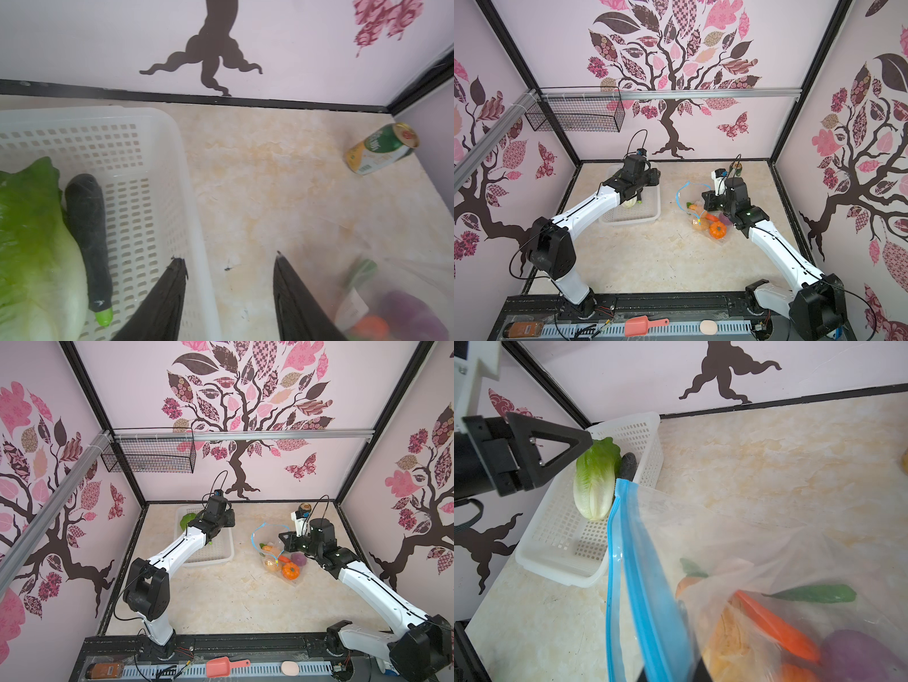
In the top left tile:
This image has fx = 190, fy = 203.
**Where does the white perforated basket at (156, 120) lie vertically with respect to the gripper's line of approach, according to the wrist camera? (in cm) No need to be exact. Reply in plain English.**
The white perforated basket at (156, 120) is 2 centimeters up.

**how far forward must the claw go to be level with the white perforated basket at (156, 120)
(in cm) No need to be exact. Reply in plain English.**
Roughly 18 centimeters ahead of the tips.

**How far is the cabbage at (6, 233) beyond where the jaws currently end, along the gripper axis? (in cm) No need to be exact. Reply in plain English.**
6 centimeters from the fingertips.

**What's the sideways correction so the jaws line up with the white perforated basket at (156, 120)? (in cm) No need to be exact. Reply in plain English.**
Should be 9 centimeters to the left.

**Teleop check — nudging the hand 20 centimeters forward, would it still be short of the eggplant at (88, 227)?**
No

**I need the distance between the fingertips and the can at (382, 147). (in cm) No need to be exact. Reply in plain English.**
Something like 41 centimeters.

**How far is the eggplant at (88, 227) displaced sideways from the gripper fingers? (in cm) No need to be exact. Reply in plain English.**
Looks like 16 centimeters to the left.

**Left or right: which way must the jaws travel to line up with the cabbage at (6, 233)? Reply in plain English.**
From what I can see, left.

